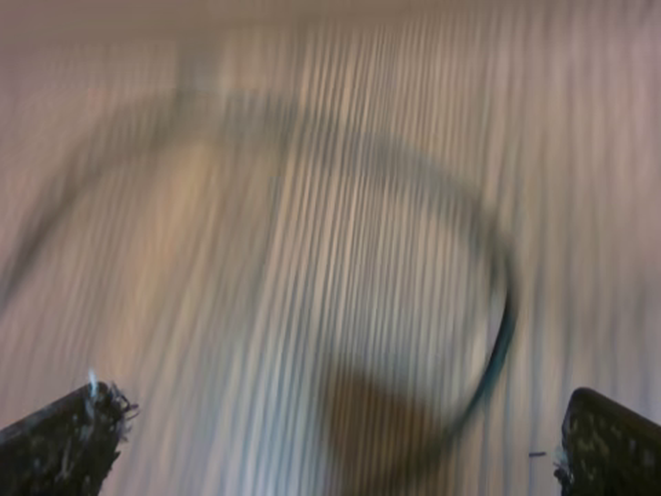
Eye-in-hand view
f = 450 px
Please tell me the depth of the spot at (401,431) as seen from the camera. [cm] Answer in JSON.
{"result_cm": 16.6}
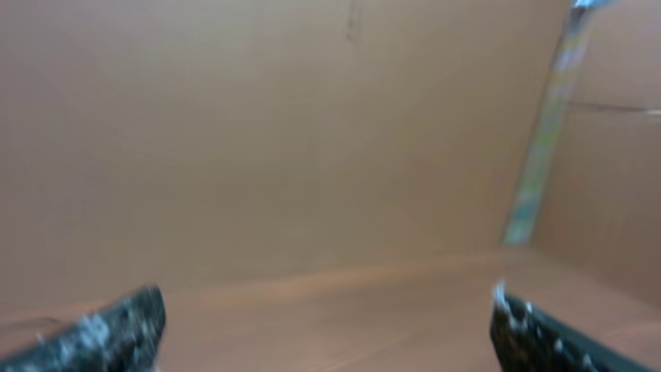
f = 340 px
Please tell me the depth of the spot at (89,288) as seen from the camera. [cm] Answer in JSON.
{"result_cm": 58.6}
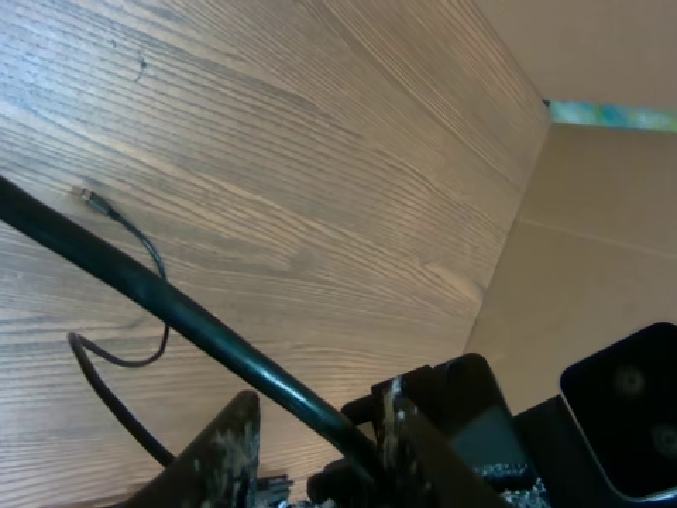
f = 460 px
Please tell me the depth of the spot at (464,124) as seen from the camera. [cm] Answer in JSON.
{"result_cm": 73.8}
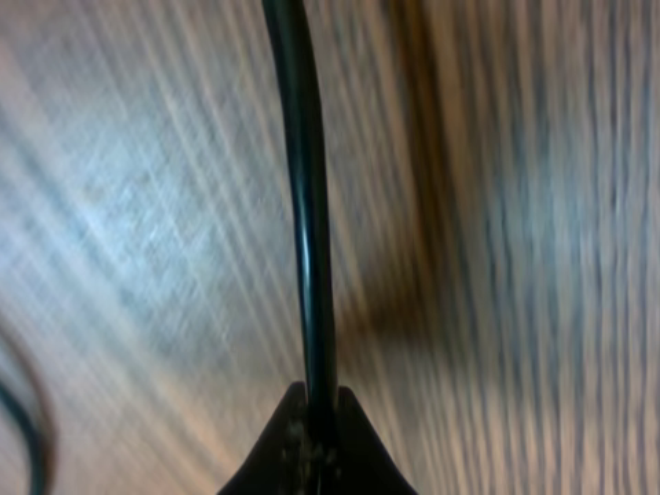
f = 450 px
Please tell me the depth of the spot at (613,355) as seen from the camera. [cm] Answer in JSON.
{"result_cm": 9.5}
